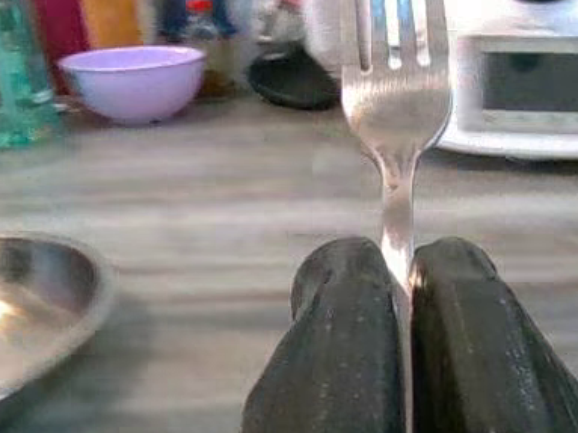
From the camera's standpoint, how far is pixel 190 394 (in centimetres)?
25.4

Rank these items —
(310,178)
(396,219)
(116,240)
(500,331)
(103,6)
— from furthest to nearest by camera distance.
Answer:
(103,6), (310,178), (116,240), (396,219), (500,331)

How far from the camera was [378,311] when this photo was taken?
73mm

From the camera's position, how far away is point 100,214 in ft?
1.45

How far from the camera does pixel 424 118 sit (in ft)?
0.38

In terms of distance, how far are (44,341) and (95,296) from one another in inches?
1.19

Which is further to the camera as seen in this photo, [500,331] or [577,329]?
[577,329]

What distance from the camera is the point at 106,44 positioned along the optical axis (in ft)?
2.42

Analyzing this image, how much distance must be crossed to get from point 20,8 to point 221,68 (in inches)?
9.22

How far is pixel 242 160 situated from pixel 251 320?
256 millimetres

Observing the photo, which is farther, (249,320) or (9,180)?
(9,180)

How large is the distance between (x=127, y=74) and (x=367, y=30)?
529 mm

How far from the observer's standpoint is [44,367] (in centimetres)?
23.3

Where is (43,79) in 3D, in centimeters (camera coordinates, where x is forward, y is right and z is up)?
(60.6, -22.5, 12.6)

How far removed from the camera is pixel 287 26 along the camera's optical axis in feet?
2.36

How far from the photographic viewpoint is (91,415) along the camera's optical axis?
0.25 m

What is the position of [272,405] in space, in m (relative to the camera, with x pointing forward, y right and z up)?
(0.063, -0.002, -0.020)

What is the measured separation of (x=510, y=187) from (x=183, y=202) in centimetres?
24.2

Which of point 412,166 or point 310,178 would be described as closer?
point 412,166

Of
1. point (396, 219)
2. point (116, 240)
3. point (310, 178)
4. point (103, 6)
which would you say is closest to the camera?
point (396, 219)

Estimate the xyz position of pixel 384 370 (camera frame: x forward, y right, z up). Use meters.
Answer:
(0.063, 0.010, -0.016)

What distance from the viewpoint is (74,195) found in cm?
48.3

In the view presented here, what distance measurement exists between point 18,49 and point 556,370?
0.60 m
